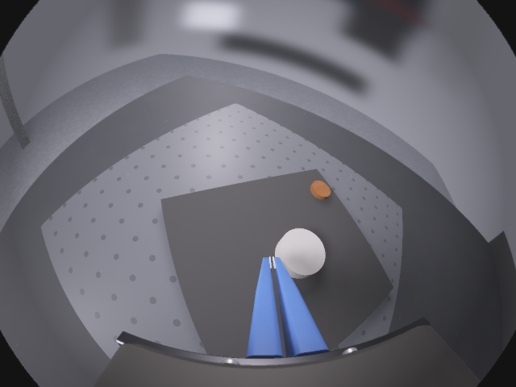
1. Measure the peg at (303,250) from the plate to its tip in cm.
About 1.4cm
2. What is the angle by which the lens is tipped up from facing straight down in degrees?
About 40 degrees
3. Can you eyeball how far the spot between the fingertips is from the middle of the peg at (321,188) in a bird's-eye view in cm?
About 13.1cm
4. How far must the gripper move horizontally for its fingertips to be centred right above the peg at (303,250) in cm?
About 4.1cm
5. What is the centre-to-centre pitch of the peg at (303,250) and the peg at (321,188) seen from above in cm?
About 9.8cm
